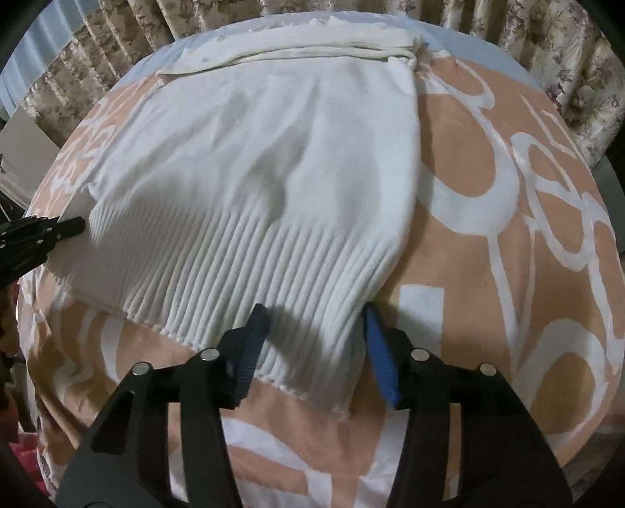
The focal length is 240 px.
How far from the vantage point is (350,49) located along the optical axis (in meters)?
0.221

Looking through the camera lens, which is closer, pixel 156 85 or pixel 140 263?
pixel 140 263

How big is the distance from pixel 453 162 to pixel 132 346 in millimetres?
260

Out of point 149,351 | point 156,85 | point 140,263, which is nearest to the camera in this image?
point 149,351

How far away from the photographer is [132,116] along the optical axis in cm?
23.5

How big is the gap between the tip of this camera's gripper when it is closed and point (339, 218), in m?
0.057

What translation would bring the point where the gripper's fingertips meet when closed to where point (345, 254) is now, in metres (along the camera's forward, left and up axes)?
(-0.004, -0.016, 0.034)

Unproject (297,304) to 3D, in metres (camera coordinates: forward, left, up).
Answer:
(0.119, 0.008, -0.028)

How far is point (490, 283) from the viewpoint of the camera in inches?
4.49

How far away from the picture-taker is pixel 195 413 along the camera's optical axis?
1.92 inches

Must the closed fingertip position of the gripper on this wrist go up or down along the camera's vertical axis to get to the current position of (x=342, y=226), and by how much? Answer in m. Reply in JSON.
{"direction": "up", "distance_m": 0.049}

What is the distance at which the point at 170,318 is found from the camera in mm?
121

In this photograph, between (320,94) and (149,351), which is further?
(320,94)

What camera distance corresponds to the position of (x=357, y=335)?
11.2cm

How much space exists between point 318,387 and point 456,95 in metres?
0.290

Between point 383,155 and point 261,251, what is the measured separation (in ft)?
0.329

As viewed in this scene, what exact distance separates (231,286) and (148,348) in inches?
2.83

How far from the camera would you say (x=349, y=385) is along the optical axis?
0.336 ft

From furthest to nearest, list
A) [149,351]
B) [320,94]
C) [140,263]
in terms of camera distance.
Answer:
[320,94] → [140,263] → [149,351]

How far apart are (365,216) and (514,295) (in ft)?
0.356

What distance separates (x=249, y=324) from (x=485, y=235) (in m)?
0.147

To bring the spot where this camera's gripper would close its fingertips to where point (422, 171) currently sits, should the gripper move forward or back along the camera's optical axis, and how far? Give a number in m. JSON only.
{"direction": "forward", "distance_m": 0.021}

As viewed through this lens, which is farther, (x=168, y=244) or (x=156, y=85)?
(x=156, y=85)

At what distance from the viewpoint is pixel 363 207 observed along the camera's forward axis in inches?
5.34

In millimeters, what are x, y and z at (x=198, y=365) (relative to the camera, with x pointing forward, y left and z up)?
(69, 39, -40)

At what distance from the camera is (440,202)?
0.140 meters

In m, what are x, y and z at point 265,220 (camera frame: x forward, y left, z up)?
(0.141, 0.028, 0.018)
